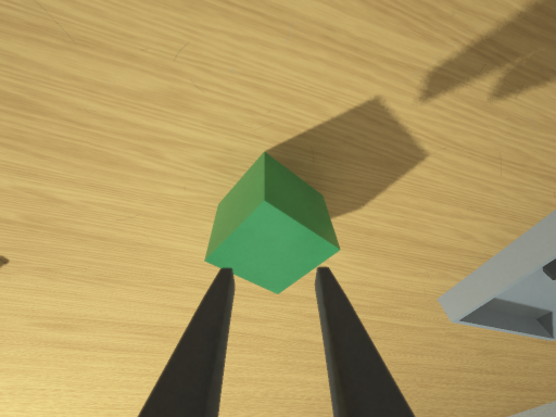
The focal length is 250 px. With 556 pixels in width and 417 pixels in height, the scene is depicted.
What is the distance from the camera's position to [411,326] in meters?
0.303

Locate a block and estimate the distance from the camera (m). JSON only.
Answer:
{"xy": [272, 227], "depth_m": 0.123}

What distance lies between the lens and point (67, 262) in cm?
20.7

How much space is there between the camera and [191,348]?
67 mm

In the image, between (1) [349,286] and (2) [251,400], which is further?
(2) [251,400]

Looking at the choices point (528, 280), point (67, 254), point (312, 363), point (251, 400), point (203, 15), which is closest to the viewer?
point (203, 15)

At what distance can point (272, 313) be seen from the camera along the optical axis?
270 millimetres

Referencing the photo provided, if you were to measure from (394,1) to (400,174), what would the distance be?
0.311ft

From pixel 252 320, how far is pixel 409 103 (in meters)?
0.254

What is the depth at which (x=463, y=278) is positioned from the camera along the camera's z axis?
0.806 feet

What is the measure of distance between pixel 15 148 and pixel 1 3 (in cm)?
7.4

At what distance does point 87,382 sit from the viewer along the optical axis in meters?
0.368

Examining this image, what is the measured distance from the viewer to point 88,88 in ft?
0.419

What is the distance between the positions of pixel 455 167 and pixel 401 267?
0.344 ft

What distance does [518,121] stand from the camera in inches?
5.84

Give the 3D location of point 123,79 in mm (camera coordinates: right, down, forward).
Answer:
(-79, -66, 126)

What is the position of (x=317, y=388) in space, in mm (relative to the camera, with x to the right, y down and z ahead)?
(69, 311, 427)

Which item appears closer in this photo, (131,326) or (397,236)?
(397,236)
